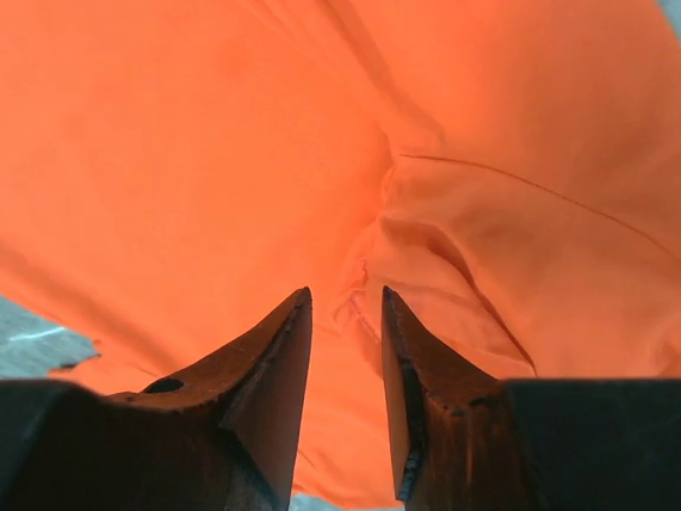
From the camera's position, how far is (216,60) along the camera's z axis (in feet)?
0.59

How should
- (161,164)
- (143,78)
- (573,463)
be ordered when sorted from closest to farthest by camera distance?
(573,463) → (143,78) → (161,164)

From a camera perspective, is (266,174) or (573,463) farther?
(266,174)

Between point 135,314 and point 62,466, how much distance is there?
27.0 centimetres

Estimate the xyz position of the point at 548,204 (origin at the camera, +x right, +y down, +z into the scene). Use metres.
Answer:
(0.087, -0.021, 0.192)

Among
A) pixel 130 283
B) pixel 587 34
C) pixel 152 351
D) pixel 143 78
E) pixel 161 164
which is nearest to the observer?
pixel 587 34

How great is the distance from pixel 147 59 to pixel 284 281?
120mm

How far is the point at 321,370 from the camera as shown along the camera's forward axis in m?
0.29

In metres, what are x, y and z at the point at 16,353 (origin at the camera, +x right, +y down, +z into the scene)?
(-0.223, 0.067, 0.330)

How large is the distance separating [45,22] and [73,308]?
0.555 feet

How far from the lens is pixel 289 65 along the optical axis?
0.581 ft

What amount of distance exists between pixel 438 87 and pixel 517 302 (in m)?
0.11

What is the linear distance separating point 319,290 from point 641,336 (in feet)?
0.54

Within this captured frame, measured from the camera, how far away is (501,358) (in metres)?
0.24

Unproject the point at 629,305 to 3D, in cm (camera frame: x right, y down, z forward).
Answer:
(13.9, 2.4, 21.9)

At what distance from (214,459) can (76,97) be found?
0.642 feet

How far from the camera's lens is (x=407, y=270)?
0.22m

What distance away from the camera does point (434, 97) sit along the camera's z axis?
0.571 ft

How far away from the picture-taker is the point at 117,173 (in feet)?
0.73

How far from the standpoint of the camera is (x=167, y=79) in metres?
0.19

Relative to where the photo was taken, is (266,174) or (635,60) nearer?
(635,60)

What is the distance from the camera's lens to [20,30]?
0.612 feet

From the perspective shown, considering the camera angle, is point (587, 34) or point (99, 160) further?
point (99, 160)
